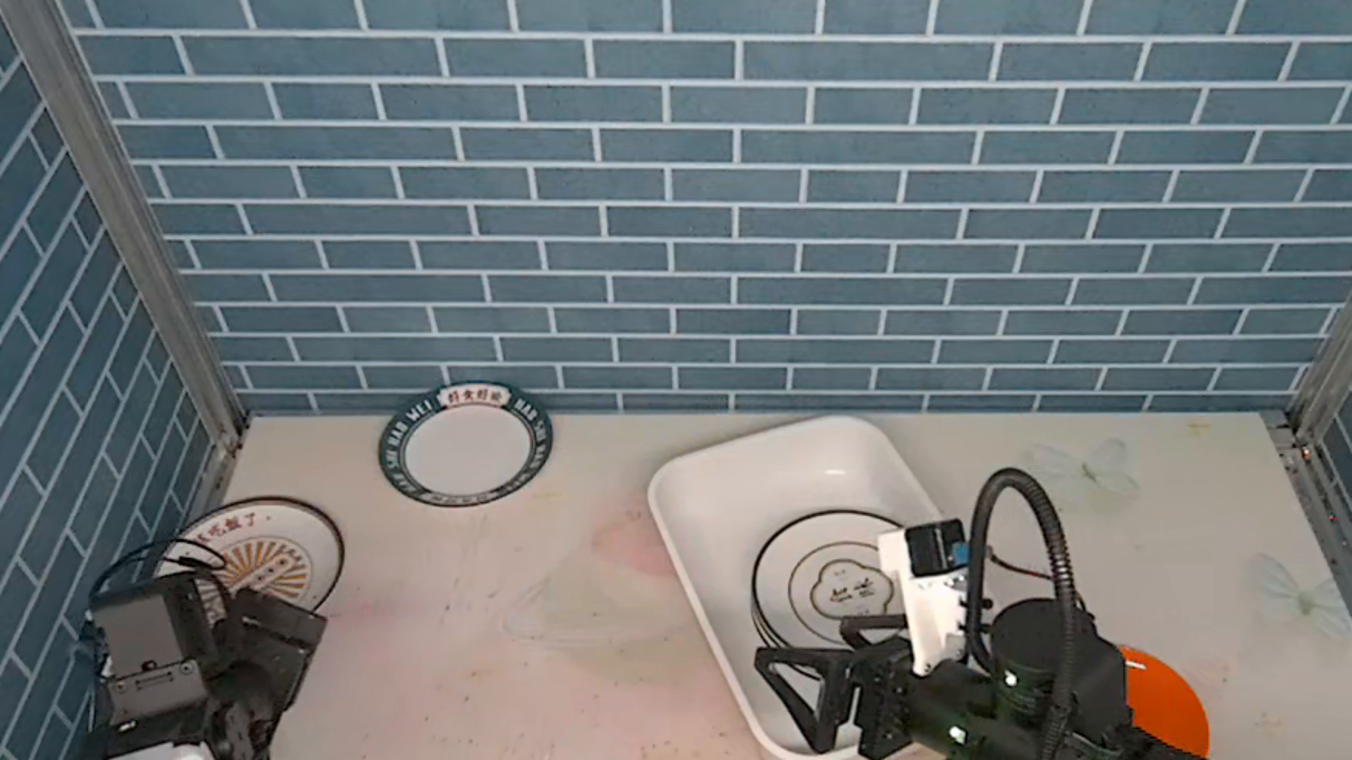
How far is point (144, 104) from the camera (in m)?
1.010
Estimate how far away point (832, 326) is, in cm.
119.9
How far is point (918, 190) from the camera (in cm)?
106.9
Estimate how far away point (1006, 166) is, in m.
1.049
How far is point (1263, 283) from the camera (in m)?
1.156
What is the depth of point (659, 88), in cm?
99.2
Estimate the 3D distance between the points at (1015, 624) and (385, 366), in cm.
84.4
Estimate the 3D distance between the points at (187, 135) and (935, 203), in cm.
68.8
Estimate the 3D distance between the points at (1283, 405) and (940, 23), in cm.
63.5
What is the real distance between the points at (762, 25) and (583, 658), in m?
0.576
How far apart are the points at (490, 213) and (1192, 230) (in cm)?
68.0
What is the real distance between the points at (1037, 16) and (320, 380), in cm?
82.5
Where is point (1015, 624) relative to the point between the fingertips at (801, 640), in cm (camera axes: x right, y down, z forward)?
10.9, -2.5, -15.6
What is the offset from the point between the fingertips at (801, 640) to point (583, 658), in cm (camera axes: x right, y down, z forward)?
-18.5, 4.6, 27.5
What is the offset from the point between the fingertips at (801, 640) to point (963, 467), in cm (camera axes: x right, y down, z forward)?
20.0, -13.9, 42.5
